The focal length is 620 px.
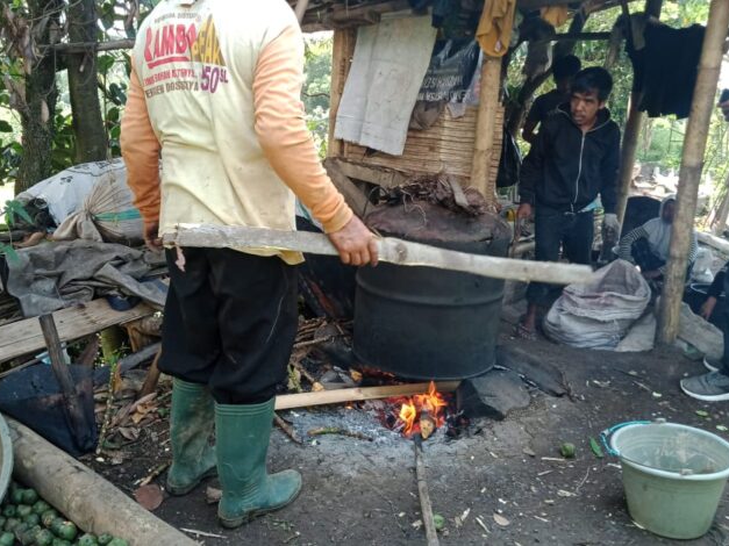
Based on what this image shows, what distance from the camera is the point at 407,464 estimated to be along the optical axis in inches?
139

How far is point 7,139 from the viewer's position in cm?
718

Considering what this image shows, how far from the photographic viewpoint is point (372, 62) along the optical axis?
6294 mm

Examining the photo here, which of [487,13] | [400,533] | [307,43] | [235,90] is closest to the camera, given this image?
[235,90]

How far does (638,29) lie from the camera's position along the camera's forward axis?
237 inches

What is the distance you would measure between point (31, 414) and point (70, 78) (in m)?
3.82

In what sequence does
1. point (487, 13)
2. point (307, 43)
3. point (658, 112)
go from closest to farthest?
point (487, 13)
point (658, 112)
point (307, 43)

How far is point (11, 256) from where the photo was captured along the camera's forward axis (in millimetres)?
3623

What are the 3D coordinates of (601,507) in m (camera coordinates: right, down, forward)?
(1.23, 1.22, 3.31)

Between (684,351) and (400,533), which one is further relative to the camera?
(684,351)

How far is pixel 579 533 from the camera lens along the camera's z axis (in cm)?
310

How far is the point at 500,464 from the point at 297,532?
1318 mm

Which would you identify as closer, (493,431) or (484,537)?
(484,537)

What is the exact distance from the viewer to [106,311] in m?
4.46

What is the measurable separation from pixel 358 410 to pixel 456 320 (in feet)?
2.84

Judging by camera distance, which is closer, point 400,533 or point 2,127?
point 400,533

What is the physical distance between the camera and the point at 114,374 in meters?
4.00

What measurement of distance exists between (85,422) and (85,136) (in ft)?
11.8

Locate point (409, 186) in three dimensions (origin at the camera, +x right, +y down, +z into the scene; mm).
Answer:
(301, -579, 4197)

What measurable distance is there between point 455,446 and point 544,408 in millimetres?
848

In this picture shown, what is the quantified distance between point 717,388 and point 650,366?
0.57 meters

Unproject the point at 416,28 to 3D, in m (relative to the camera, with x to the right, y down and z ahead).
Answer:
(0.48, -2.27, 5.83)

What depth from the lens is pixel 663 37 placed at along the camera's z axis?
232 inches
